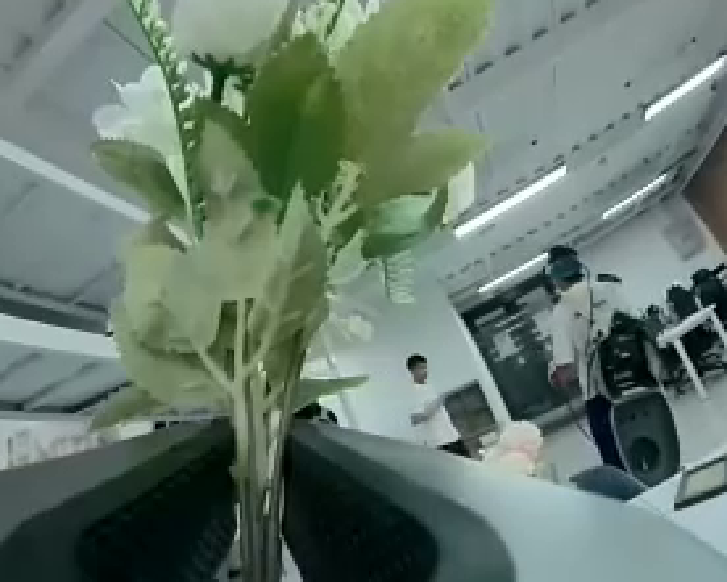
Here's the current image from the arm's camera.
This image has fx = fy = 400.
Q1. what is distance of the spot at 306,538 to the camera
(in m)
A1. 0.10 m

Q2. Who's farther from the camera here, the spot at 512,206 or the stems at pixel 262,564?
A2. The spot at 512,206

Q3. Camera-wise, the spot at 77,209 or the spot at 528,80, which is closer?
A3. The spot at 77,209

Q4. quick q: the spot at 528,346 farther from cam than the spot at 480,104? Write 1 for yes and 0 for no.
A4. 1

